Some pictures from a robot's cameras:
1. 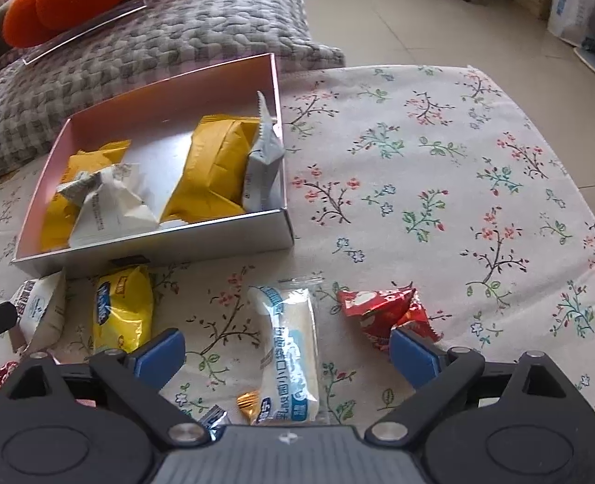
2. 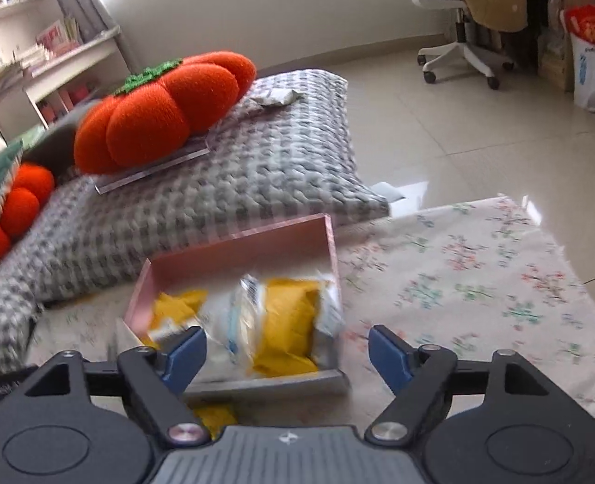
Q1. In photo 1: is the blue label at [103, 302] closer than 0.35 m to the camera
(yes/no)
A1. yes

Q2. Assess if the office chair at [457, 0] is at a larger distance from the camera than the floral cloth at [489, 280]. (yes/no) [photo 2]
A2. yes

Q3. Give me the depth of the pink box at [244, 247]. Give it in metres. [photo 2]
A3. I'd estimate 0.419 m.

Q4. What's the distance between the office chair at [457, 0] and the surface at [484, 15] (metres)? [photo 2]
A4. Around 0.131 m, point to point.

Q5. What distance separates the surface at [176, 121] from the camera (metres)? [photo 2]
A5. Approximately 0.471 m.

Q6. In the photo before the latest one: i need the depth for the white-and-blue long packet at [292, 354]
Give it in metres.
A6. Somewhere near 0.181 m.

